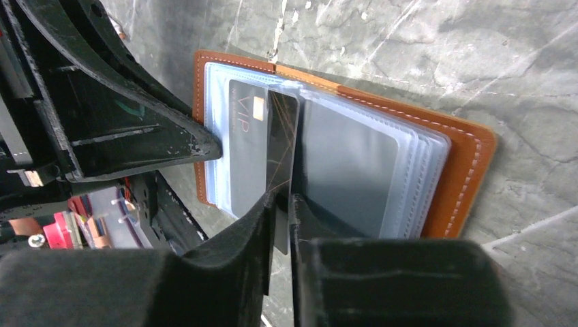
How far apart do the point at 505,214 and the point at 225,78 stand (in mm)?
136

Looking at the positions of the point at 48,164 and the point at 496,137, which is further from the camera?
the point at 48,164

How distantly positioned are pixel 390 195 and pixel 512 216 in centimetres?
3.7

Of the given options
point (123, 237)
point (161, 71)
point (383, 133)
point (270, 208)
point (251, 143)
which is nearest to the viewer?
point (383, 133)

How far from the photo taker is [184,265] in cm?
4.1

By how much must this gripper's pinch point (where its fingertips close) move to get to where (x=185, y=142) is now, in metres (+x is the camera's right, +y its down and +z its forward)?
(-0.059, -0.031, 0.027)

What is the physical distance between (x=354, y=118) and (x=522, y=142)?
0.169ft

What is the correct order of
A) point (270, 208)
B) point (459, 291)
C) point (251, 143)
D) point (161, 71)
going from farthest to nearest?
point (161, 71) > point (251, 143) > point (270, 208) > point (459, 291)

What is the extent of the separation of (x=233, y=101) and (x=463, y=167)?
0.114 m

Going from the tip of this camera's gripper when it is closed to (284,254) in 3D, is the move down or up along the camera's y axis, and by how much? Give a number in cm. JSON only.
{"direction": "down", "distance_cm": 3.9}

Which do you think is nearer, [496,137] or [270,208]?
[496,137]

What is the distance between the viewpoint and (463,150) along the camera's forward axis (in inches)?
3.57

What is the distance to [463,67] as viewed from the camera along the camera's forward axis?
0.091 meters

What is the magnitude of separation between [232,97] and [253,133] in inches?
0.92

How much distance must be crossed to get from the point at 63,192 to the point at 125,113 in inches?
8.65

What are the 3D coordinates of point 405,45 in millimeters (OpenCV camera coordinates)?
(39, -40, 102)

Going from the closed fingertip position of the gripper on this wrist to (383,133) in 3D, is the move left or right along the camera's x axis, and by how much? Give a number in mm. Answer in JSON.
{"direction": "right", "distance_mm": 36}

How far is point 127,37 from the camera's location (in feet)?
0.929

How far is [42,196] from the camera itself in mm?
295

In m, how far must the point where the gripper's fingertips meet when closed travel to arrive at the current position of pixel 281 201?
0.002

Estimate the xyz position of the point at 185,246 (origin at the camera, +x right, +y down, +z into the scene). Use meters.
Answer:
(-0.112, 0.087, 0.303)

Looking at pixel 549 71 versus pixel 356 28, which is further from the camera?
pixel 356 28

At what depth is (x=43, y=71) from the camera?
14.7 cm

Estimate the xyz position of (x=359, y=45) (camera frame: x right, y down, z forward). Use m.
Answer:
(0.025, -0.045, 0.114)

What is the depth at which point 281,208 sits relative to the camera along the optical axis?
0.151 metres

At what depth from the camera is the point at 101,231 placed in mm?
627

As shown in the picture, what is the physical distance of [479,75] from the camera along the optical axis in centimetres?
8.8
